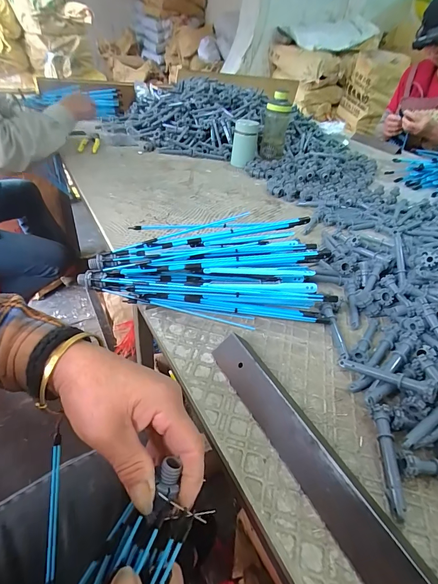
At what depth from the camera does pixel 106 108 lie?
3.945ft

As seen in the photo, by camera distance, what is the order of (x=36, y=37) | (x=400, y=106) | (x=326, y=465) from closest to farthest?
(x=326, y=465) → (x=400, y=106) → (x=36, y=37)

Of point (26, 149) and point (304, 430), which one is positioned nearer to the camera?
point (304, 430)

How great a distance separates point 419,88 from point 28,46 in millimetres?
1912

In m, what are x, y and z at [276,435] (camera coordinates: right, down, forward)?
(0.052, 0.130, 0.292)

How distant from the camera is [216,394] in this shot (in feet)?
1.081

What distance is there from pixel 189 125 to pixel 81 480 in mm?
950

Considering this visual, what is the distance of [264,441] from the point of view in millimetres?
295

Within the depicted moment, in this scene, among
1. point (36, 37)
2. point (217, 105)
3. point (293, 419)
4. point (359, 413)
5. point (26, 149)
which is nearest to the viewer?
point (293, 419)

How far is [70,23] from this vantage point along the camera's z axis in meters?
1.782

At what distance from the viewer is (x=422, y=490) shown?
27.6 centimetres

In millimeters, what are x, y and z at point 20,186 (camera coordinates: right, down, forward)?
(-697, -370, 1127)

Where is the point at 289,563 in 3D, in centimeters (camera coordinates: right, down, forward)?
(5.0, 19.2, 22.7)

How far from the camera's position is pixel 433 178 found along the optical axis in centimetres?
90.8

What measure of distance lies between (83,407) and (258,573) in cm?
86.4

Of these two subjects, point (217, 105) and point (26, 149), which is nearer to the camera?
point (26, 149)

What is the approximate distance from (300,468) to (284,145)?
0.909 metres

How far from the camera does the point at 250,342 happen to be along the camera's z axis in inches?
15.29

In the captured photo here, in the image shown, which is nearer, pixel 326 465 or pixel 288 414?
pixel 326 465

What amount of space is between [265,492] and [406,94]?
1.577 m

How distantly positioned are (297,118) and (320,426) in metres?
1.040

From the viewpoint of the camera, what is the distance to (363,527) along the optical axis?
0.235 meters

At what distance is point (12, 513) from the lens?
377 millimetres
